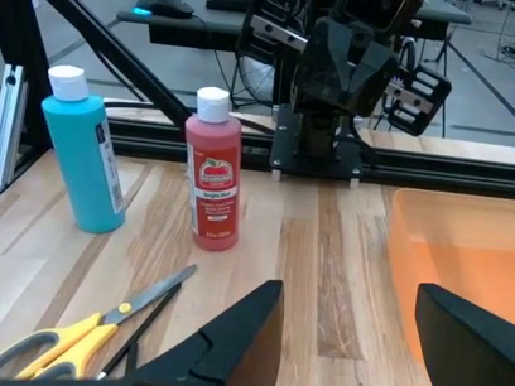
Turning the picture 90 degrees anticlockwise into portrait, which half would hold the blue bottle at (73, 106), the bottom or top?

bottom

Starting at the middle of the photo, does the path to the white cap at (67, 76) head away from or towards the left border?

towards

